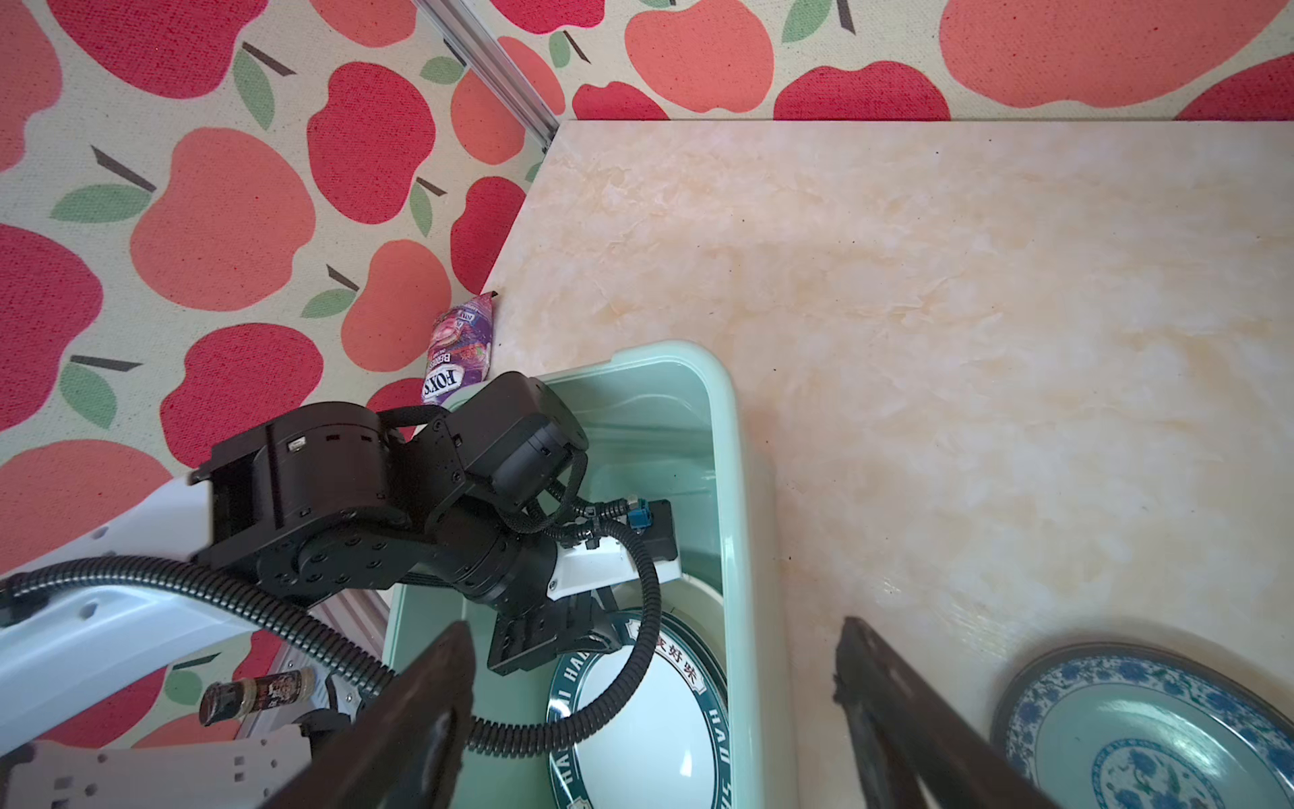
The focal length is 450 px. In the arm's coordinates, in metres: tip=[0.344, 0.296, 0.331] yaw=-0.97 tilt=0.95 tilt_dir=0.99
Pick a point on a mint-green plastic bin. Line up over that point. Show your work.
Mint-green plastic bin: pixel (728, 433)
Going straight down, the gripper lands at: (839, 607)
Error right in the image ≈ -0.020 m
Error up in the image ≈ 0.082 m
Image right, in the arm's axes = (cos(yaw), sin(yaw)) = (cos(-0.97), sin(-0.97)) = (0.565, -0.825)
Image up, in the arm's axes = (-sin(yaw), cos(yaw)) = (0.825, 0.565)
Move = error right * image right + error up * image up = -0.020 * (0.565, -0.825) + 0.082 * (0.825, 0.565) = (0.056, 0.063) m
New position = tip + move = (0.344, 0.296) + (0.056, 0.063) = (0.400, 0.359) m
Distance to move = sqrt(0.056^2 + 0.063^2) = 0.084 m
Already lined up (within 0.02 m)? 0.084 >= 0.02, so no
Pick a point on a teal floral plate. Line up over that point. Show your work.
Teal floral plate: pixel (1147, 729)
Going straight down, the gripper lands at: (839, 607)
Error right in the image ≈ 0.161 m
Error up in the image ≈ -0.057 m
Image right, in the arm's axes = (cos(yaw), sin(yaw)) = (cos(-0.97), sin(-0.97)) = (0.565, -0.825)
Image up, in the arm's axes = (-sin(yaw), cos(yaw)) = (0.825, 0.565)
Move = error right * image right + error up * image up = 0.161 * (0.565, -0.825) + (-0.057) * (0.825, 0.565) = (0.044, -0.165) m
New position = tip + move = (0.344, 0.296) + (0.044, -0.165) = (0.388, 0.131) m
Distance to move = sqrt(0.044^2 + (-0.165)^2) = 0.171 m
Already lined up (within 0.02 m)? 0.171 >= 0.02, so no
